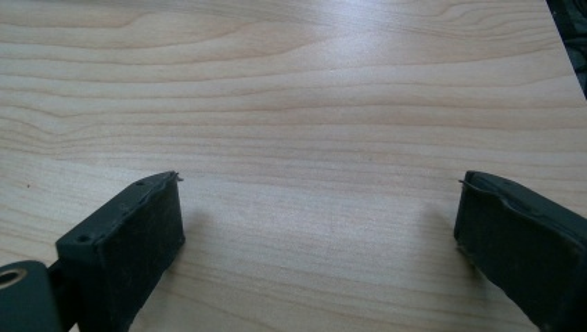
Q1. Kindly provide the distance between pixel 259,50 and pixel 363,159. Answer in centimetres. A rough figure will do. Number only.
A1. 7

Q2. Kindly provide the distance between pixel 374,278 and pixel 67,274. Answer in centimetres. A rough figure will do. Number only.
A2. 8

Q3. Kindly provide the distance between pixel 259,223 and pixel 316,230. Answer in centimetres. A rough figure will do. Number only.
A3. 2

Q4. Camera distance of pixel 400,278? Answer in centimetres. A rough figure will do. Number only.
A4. 9

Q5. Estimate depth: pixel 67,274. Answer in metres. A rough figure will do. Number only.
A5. 0.06

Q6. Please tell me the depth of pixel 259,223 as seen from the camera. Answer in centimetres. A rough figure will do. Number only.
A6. 10

